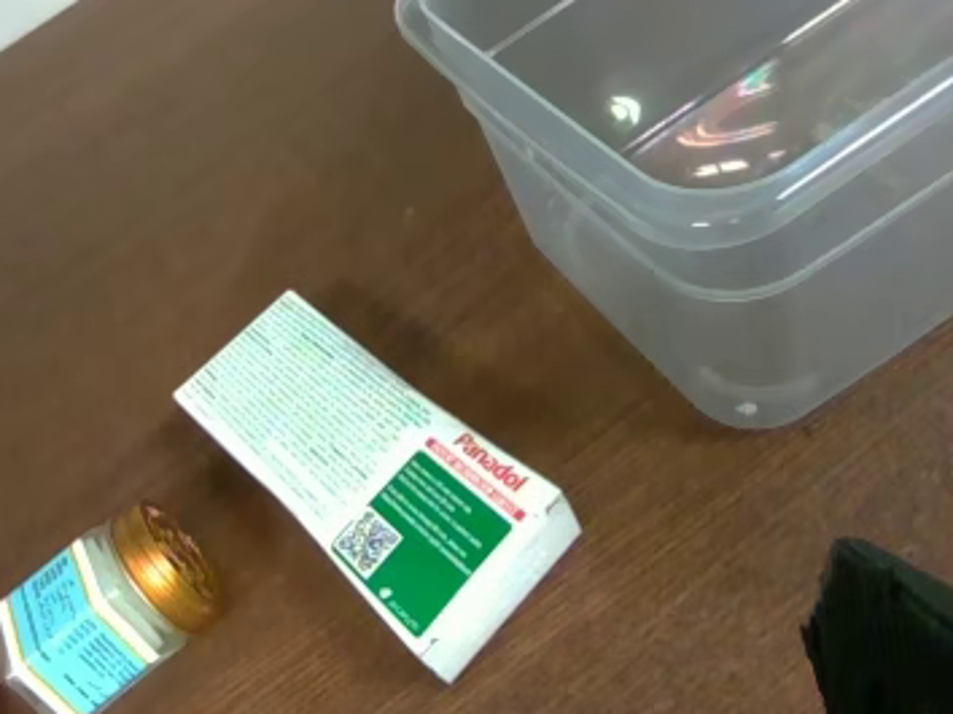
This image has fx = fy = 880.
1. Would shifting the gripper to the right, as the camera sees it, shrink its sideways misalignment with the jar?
no
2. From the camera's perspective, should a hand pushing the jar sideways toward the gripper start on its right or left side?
left
